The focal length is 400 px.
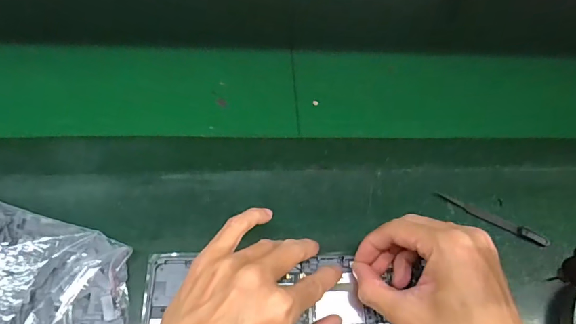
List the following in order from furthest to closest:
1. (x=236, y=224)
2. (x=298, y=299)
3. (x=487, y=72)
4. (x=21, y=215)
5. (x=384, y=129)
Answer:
(x=487, y=72) > (x=384, y=129) > (x=21, y=215) > (x=236, y=224) > (x=298, y=299)

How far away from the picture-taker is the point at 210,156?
0.392m

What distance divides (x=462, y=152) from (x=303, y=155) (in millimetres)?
176

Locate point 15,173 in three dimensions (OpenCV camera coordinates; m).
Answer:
(-0.253, 0.010, 0.370)

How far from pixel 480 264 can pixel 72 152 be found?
0.363m

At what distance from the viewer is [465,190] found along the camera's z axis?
0.405 metres

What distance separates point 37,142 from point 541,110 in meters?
0.539

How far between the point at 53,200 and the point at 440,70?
0.446 m

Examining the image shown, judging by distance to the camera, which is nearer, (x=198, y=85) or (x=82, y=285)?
(x=82, y=285)

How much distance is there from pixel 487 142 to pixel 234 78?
0.291 meters

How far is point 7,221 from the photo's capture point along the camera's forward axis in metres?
0.328

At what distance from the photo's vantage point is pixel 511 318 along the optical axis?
25.0cm

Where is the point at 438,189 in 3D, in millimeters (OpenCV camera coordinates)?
(152, 28, 403)

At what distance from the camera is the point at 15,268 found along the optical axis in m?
0.307

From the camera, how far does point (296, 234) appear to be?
1.198ft

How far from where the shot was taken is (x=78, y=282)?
30.3 centimetres

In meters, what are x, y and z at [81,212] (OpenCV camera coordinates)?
(-0.184, 0.045, 0.356)

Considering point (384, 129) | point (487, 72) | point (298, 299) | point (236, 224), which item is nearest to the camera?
point (298, 299)

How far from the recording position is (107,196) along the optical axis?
366mm

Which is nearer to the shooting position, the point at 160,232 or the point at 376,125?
the point at 160,232

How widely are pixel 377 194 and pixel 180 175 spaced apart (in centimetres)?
19.3

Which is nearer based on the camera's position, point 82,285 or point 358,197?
point 82,285

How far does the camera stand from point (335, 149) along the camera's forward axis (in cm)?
41.0
